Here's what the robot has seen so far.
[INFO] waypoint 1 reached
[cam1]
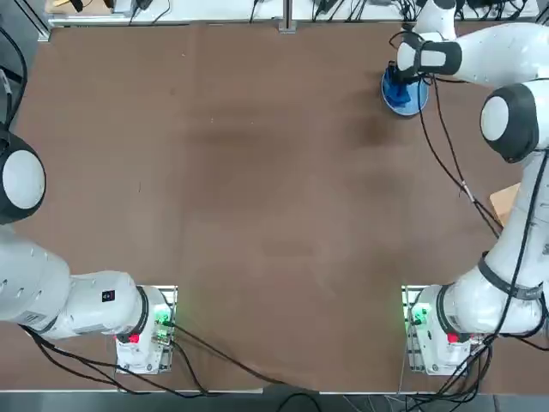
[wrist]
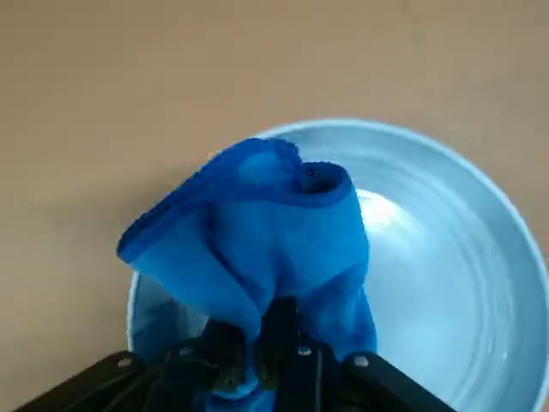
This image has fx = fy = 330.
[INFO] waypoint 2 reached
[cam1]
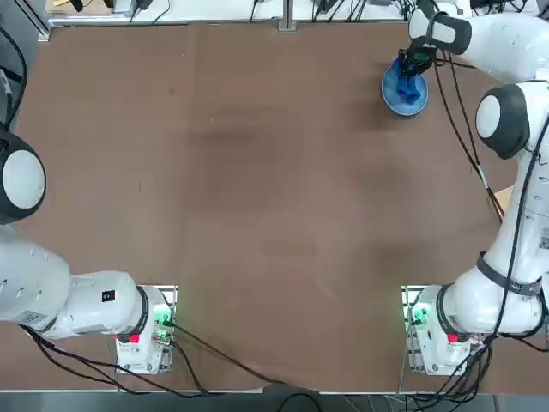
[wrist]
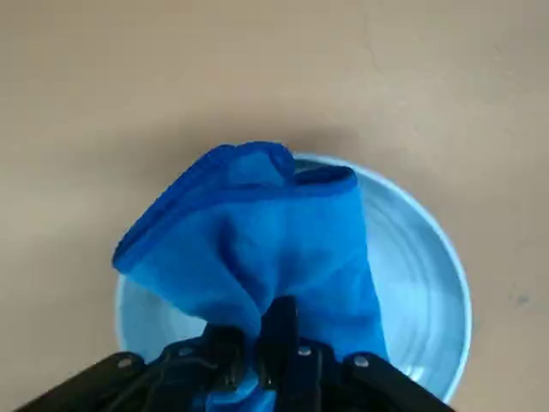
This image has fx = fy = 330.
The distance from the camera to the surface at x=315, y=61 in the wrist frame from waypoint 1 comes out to 17.2 cm.
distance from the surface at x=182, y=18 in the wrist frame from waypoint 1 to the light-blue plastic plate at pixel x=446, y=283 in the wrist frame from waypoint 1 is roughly 19.5 cm
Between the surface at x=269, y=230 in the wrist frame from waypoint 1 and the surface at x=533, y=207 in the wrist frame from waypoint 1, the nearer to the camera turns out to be the surface at x=269, y=230 in the wrist frame from waypoint 1.
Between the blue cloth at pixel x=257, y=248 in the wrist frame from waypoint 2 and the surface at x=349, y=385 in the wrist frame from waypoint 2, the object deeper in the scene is the blue cloth at pixel x=257, y=248 in the wrist frame from waypoint 2.
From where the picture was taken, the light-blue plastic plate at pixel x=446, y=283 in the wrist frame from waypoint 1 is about 17.0 cm away.
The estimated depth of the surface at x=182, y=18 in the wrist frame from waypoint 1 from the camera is 17.3 cm.
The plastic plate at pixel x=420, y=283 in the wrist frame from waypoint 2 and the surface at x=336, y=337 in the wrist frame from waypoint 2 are 7.6 cm apart.
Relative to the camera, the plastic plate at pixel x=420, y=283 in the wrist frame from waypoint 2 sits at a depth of 19.0 cm.
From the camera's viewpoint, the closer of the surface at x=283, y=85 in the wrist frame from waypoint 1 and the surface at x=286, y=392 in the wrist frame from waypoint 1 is the surface at x=286, y=392 in the wrist frame from waypoint 1.
